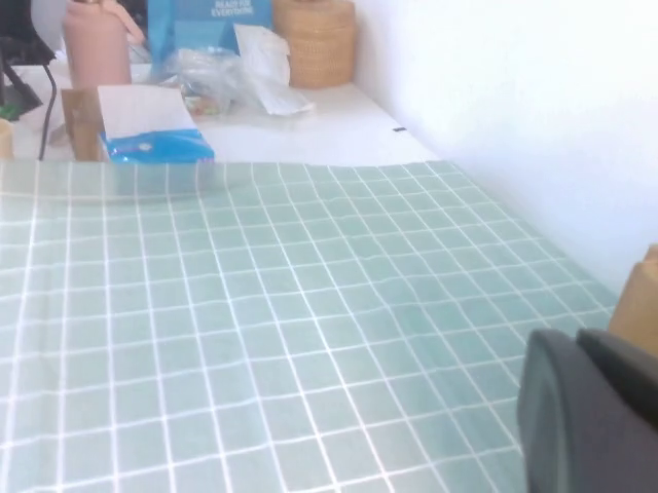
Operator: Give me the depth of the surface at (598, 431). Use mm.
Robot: 70 mm
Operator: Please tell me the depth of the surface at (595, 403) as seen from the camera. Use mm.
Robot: 79 mm
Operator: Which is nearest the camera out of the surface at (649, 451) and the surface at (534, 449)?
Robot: The surface at (649, 451)
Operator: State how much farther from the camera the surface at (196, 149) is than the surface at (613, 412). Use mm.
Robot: 663 mm
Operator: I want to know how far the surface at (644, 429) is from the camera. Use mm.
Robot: 70 mm
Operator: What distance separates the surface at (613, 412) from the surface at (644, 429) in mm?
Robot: 6 mm
